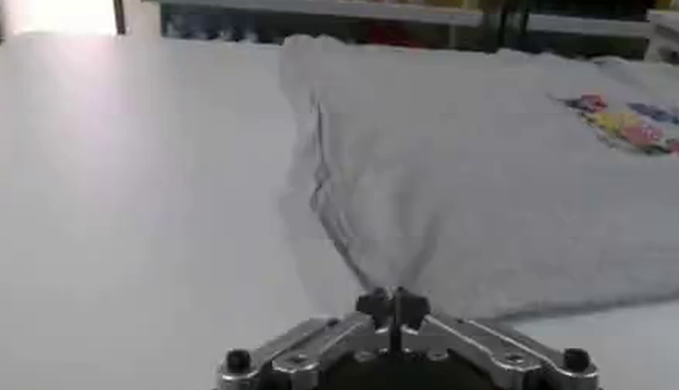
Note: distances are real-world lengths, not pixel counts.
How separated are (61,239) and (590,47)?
1725 millimetres

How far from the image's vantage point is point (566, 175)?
0.359 meters

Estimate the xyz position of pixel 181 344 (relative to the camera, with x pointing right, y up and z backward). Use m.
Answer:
(-0.062, -0.059, -0.205)

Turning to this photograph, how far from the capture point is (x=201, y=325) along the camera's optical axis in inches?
8.41

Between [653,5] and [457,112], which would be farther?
[653,5]

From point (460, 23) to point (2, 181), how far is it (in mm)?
1259

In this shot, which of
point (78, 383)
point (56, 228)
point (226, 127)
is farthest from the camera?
point (226, 127)

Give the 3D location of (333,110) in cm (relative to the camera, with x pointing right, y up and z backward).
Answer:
(-0.5, 7.2, -43.2)

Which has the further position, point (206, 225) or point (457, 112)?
point (457, 112)

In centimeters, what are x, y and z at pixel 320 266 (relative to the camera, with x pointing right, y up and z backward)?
(-0.9, -3.5, -25.3)

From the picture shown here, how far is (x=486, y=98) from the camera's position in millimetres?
490

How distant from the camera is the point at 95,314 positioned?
0.704ft

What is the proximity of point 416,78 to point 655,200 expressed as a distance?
0.862 feet

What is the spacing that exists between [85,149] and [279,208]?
0.145 metres

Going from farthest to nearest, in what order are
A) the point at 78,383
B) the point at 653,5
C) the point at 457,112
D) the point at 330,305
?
1. the point at 653,5
2. the point at 457,112
3. the point at 330,305
4. the point at 78,383

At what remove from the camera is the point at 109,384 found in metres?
0.187

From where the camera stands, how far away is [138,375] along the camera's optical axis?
191 mm

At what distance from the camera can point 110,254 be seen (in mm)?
249

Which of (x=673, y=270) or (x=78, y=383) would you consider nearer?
(x=78, y=383)

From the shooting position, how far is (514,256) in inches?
10.60

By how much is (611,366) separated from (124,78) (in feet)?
1.442

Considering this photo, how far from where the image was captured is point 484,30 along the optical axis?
1.359 meters

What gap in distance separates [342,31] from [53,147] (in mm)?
1297
